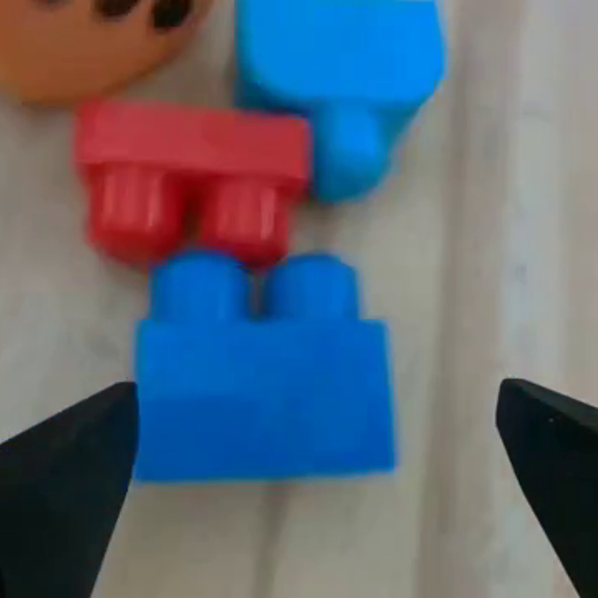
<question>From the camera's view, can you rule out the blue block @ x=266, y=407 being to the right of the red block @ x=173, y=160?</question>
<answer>No.</answer>
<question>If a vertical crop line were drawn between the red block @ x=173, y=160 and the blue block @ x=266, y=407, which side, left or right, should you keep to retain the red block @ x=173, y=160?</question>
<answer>Left.</answer>
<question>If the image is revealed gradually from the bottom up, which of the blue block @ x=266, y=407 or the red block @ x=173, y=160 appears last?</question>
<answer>The red block.</answer>
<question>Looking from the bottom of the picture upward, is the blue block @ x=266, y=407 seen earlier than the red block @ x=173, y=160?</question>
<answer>Yes.</answer>
